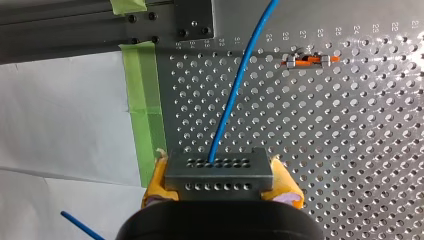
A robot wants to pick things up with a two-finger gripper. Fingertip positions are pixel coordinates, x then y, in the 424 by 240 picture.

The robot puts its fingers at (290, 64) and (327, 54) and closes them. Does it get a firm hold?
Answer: No

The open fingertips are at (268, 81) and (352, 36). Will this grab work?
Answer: Yes

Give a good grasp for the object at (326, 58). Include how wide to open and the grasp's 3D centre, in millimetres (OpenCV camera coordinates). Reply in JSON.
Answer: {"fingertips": [[307, 77], [309, 41]], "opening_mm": 29, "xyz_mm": [77, -56, 245]}

